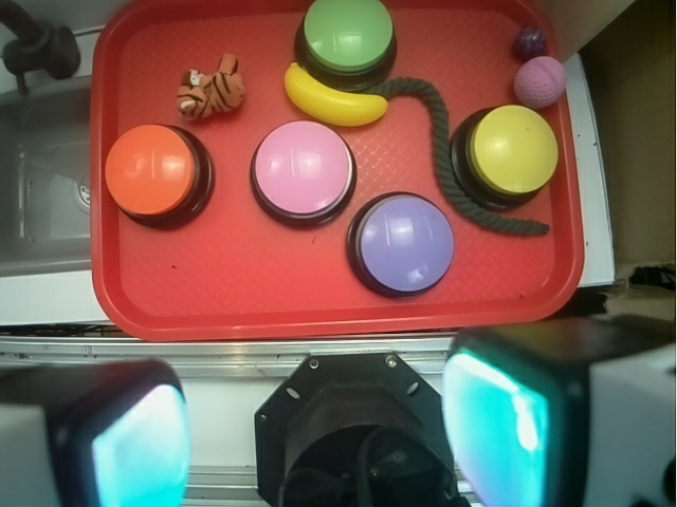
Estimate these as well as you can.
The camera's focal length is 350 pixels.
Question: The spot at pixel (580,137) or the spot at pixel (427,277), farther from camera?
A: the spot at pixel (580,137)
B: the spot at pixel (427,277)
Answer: A

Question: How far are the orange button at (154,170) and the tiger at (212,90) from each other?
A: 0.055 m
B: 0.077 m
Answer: B

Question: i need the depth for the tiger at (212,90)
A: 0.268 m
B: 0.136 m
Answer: A

